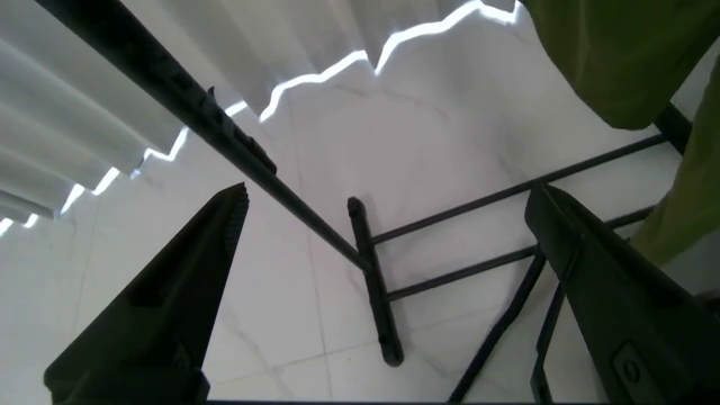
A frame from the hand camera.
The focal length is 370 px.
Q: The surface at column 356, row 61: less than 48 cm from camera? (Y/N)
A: N
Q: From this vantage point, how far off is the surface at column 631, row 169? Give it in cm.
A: 76.9 cm
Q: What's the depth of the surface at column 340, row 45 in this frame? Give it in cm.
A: 113.9 cm
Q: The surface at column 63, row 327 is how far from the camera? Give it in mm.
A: 1104 mm
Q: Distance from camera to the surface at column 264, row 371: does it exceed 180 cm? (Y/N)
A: N
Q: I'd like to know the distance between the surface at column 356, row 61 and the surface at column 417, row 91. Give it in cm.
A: 25.3 cm
